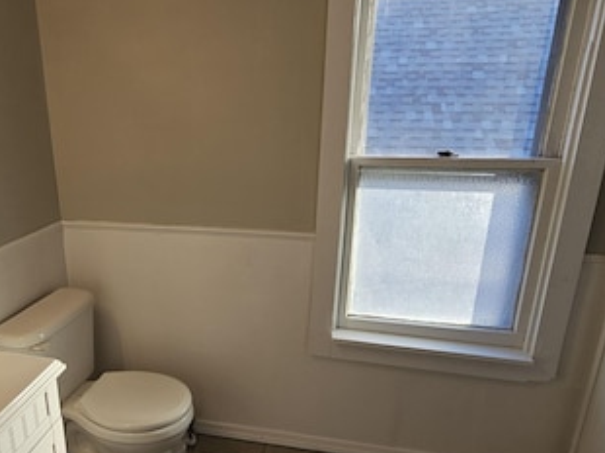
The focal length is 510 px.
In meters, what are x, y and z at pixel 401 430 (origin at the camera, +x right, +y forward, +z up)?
(0.38, 2.16, -0.84)

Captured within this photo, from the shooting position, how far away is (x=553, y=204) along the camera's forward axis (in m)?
1.91

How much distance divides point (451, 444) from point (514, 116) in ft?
4.16

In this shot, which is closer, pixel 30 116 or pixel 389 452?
pixel 30 116

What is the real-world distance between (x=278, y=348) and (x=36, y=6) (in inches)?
63.8

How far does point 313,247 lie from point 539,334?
0.84 meters

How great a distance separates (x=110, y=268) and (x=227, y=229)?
1.81 feet

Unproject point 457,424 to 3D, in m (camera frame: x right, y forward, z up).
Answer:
(0.58, 2.12, -0.79)

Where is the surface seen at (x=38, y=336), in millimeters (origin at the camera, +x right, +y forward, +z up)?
(-914, 1604, -381)

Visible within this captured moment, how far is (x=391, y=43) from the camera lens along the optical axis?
6.09ft

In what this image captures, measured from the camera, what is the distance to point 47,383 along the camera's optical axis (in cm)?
119

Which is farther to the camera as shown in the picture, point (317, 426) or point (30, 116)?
point (317, 426)

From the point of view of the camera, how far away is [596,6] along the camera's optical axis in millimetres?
1755

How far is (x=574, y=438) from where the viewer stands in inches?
80.6

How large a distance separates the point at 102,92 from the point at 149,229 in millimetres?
555

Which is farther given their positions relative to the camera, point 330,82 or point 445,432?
point 445,432

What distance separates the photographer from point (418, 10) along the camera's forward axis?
1.83 metres

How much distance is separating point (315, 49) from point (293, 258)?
0.74 metres

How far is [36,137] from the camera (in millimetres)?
1834

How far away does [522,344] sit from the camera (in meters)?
2.05

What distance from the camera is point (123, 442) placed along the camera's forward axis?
5.41 ft
